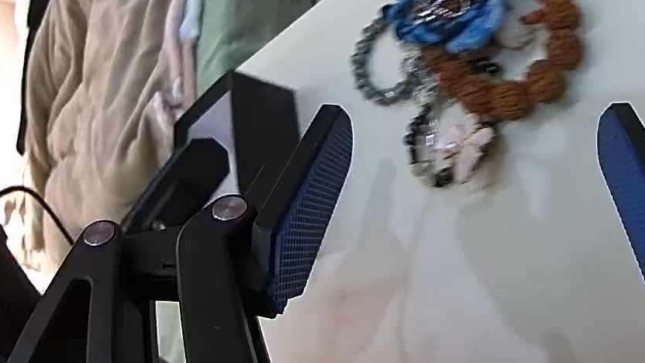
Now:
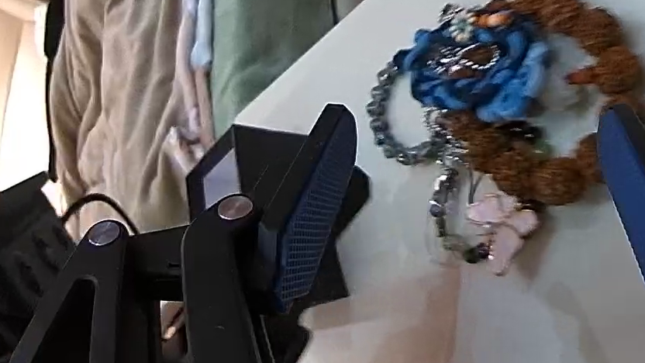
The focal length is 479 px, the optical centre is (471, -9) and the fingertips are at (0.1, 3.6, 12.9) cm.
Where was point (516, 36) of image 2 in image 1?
out of view
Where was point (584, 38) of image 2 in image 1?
out of view
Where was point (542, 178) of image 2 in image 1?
[499, 93]
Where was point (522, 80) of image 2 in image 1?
[485, 16]
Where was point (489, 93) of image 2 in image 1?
[458, 29]
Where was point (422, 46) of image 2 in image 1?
[405, 1]
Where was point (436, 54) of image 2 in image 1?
[416, 8]
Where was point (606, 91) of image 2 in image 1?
[550, 27]
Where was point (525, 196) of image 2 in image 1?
[484, 114]
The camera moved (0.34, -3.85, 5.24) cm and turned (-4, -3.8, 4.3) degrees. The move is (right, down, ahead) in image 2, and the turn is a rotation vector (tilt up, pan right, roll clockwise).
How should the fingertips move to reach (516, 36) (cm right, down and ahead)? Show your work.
Match in image 1: out of view, so can't triangulate
Estimated depth: about 18.3 cm
Right of the camera = (x - centre x) * depth / focal length = (516 - 471) * 18.3 / 479 = 1.7 cm
Down from the camera = (y - centre y) * depth / focal length = (36 - (-9)) * 18.3 / 479 = 1.7 cm
Offset = (right, down, depth) - fingertips = (1.7, 1.7, 18.3) - (0.1, 3.6, 12.9) = (1.6, -1.9, 5.4) cm
If I closed now, would that point be between the fingertips? no
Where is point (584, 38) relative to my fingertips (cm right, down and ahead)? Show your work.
Match in image 1: out of view, so can't triangulate
Estimated depth: about 17.6 cm
Right of the camera = (x - centre x) * depth / focal length = (584 - 471) * 17.6 / 479 = 4.2 cm
Down from the camera = (y - centre y) * depth / focal length = (38 - (-9)) * 17.6 / 479 = 1.7 cm
Offset = (right, down, depth) - fingertips = (4.2, 1.7, 17.6) - (0.1, 3.6, 12.9) = (4.1, -1.9, 4.7) cm
If I closed now, would that point be between the fingertips? no
